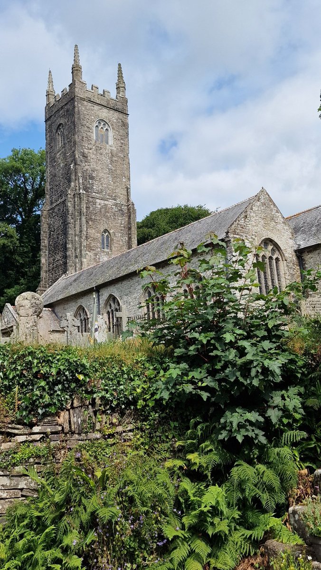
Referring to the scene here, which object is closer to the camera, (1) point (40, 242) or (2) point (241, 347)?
(2) point (241, 347)

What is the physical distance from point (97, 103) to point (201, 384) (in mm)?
33885

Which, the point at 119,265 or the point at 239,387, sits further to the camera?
the point at 119,265

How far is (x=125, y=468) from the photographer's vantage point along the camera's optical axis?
6371mm

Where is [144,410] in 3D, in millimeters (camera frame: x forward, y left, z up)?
(7297, 249, -1911)

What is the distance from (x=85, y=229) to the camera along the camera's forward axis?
3381 centimetres

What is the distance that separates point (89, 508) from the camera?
571 centimetres

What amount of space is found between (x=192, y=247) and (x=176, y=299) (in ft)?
34.2

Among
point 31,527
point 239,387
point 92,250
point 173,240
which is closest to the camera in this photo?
point 31,527

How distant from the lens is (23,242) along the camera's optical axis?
4372cm

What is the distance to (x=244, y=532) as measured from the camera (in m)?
5.96

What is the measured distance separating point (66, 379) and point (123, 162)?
106 ft

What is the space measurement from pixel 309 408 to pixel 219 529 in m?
2.38

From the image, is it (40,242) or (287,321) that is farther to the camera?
(40,242)

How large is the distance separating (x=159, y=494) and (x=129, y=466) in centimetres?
60

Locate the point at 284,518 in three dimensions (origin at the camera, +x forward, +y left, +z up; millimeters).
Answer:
(6160, -1589, -2998)

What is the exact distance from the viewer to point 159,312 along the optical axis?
1725cm

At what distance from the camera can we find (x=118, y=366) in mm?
7336

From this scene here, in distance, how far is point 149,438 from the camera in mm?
7168

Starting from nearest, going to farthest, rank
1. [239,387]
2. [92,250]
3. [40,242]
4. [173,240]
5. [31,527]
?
[31,527]
[239,387]
[173,240]
[92,250]
[40,242]

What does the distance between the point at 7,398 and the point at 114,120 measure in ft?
112

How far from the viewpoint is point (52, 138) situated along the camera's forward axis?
37.9 metres

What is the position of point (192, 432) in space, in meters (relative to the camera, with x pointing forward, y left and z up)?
(7.05, -0.47, -2.17)
